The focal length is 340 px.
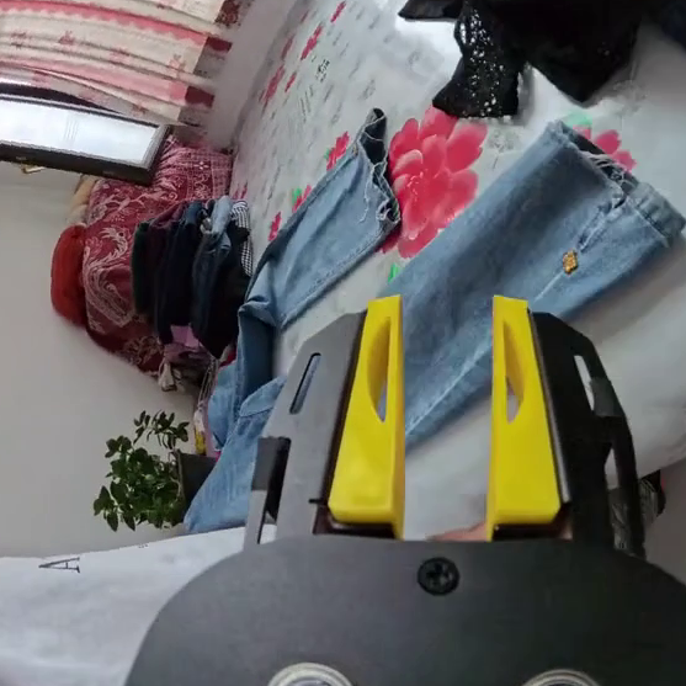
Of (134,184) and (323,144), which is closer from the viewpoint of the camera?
(323,144)

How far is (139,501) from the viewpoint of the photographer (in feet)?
3.118

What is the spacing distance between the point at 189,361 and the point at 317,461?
61.62 inches

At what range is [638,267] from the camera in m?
0.155

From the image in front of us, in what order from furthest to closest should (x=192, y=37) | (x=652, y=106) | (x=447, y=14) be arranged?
(x=192, y=37) → (x=447, y=14) → (x=652, y=106)

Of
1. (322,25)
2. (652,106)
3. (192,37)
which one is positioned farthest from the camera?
(192,37)

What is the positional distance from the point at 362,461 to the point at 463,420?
23.3 cm

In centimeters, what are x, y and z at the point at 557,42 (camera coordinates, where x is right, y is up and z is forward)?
(16.4, 25.2, 18.0)

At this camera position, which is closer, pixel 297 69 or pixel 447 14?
pixel 447 14

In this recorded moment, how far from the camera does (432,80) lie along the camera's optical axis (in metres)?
0.357

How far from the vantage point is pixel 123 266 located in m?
1.281

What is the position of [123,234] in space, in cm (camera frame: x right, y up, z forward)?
(-98.6, 43.9, 135.3)

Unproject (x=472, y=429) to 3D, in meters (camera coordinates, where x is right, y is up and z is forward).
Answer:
(0.106, -0.074, 0.272)

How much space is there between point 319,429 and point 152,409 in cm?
176.7

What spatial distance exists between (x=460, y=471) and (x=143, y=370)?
177.7 centimetres

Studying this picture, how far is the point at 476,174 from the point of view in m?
0.289

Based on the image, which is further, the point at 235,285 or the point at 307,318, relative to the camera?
the point at 235,285

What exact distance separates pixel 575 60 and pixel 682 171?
134mm

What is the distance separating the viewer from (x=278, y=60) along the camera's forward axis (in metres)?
1.318

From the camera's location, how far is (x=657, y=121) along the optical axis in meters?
0.138

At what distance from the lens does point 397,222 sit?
386mm

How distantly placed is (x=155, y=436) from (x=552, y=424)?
4.396 feet

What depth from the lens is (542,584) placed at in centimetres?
4.0
